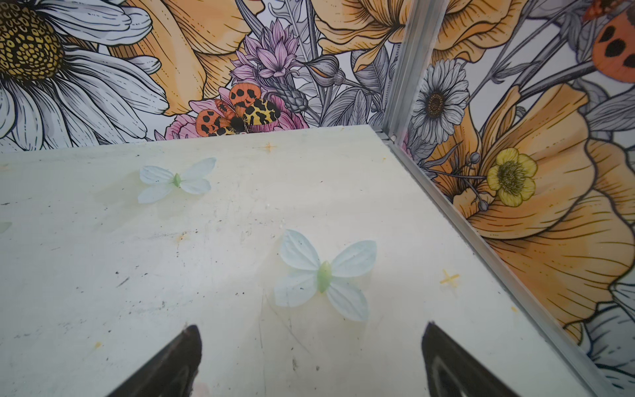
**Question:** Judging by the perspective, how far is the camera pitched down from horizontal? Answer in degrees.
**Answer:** 42

